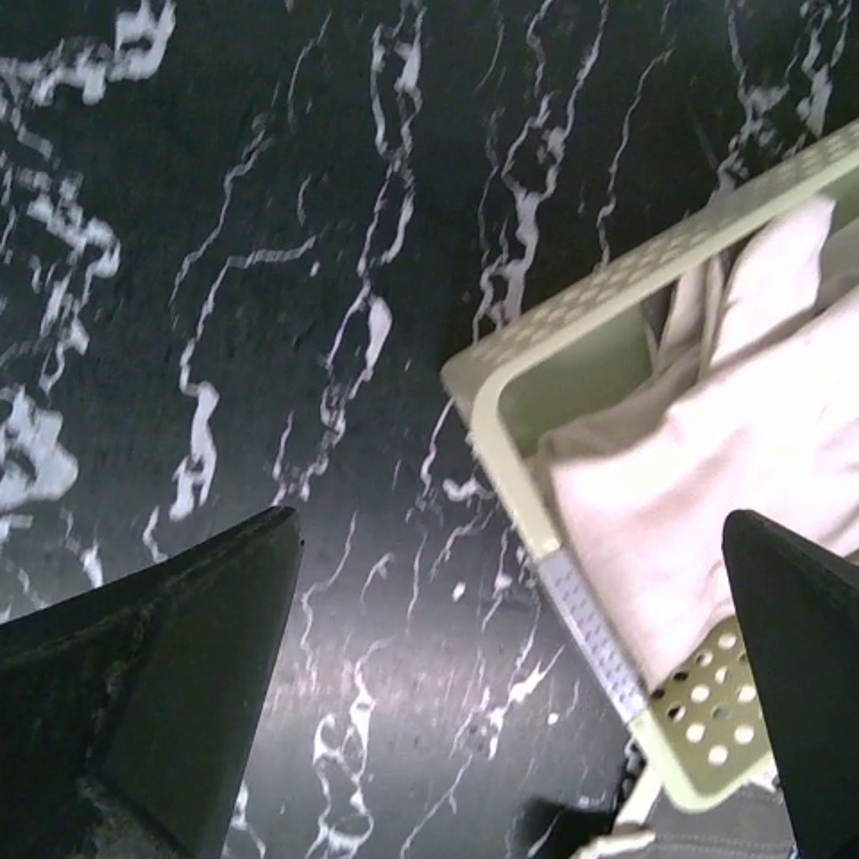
**If the picture stays fixed, which way must the frame move to put the white glove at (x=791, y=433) in the centre, right or left?
1: right
2: left**
1

**If the goal is to get the white glove farther from the photo's vertical midline, should I tap its left or right side?
1: right
2: left**
2

